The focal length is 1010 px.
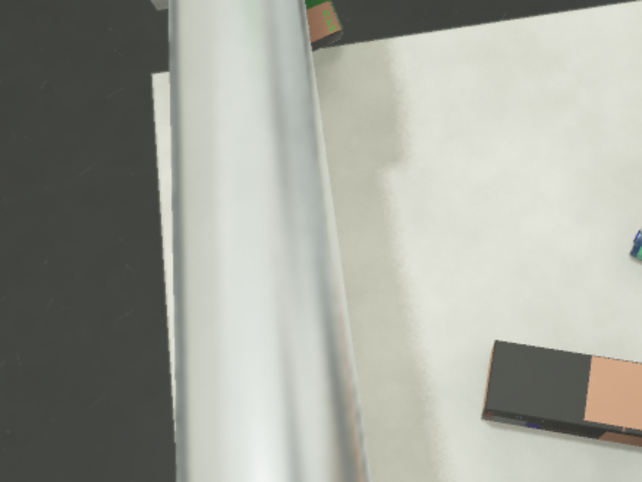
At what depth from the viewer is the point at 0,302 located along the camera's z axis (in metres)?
1.60

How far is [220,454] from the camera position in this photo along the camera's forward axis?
0.27 meters

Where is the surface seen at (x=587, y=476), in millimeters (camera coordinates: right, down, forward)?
(165, 146, 627)

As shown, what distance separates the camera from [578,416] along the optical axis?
60.2 centimetres

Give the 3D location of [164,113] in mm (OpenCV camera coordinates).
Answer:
(-113, -92, 738)

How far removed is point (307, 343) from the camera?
28.8 cm

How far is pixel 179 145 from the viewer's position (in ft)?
1.15

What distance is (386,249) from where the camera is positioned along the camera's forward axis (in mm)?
688

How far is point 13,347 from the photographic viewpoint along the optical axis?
1576mm

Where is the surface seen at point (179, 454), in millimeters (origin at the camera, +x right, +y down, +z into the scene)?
(-40, 60, 282)

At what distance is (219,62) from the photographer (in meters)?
0.36

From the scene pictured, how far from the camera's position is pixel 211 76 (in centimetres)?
35.5
